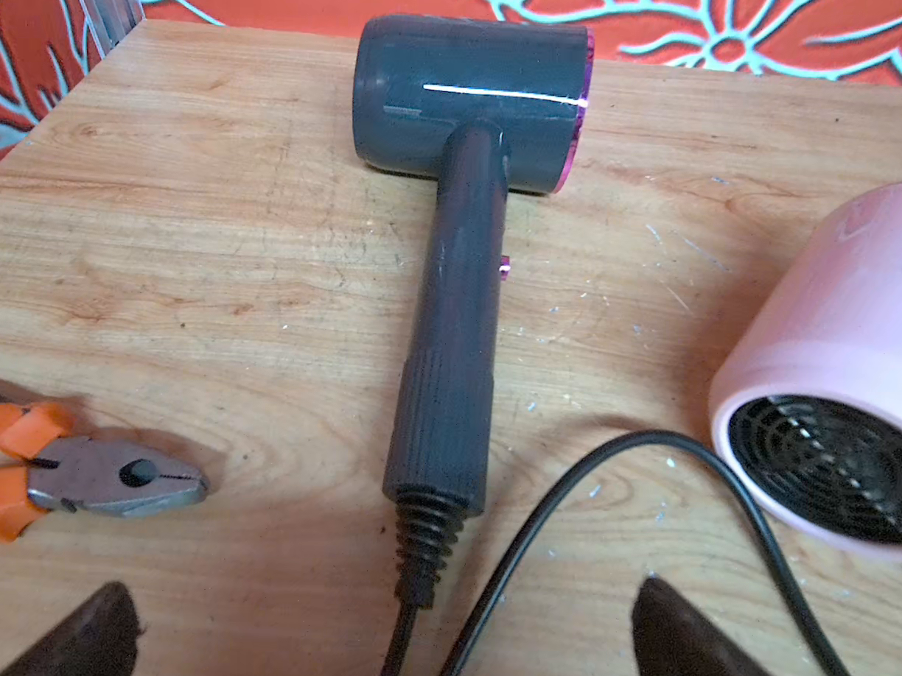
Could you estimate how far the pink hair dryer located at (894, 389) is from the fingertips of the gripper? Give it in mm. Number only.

142

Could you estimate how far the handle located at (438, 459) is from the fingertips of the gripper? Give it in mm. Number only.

63

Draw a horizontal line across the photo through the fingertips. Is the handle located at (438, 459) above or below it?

above

